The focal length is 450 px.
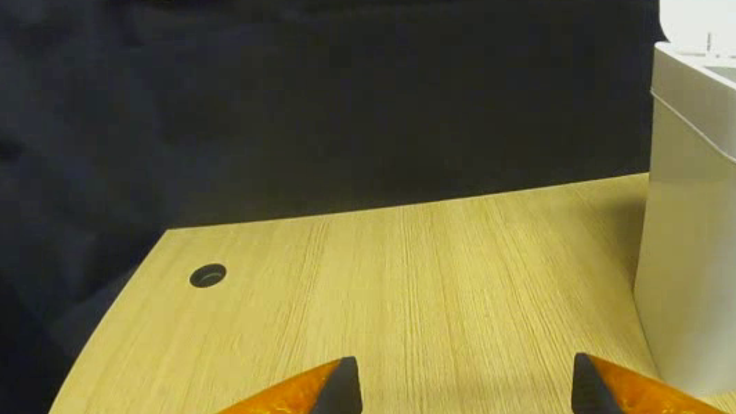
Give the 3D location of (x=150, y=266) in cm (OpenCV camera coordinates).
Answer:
(-30.7, 9.6, 56.2)

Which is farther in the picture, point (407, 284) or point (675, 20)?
point (407, 284)

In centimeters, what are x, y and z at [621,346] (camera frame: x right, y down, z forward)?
(21.8, 14.8, 33.0)

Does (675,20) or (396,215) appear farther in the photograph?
(396,215)

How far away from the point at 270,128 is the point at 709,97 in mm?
455

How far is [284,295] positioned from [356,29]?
0.331 meters

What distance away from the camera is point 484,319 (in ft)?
1.310

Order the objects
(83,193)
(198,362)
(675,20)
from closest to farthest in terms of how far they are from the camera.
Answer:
1. (675,20)
2. (198,362)
3. (83,193)

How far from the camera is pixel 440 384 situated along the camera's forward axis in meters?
0.343

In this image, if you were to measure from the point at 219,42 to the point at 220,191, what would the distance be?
0.772 ft

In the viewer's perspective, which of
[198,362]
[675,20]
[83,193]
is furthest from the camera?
[83,193]

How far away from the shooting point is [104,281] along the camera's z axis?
60.0cm

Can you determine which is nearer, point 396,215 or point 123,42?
point 123,42

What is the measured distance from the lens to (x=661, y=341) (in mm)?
292

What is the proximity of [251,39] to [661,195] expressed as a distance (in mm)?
430

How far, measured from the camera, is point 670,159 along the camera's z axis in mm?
262

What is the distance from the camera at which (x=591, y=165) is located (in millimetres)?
575

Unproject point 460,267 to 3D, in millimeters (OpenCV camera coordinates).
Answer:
(98, 76, 472)

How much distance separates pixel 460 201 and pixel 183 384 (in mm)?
428

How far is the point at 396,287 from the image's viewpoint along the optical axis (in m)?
0.462

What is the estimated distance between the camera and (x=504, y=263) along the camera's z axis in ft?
1.519

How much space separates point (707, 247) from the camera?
216 mm

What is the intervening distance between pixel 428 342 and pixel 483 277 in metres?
0.110
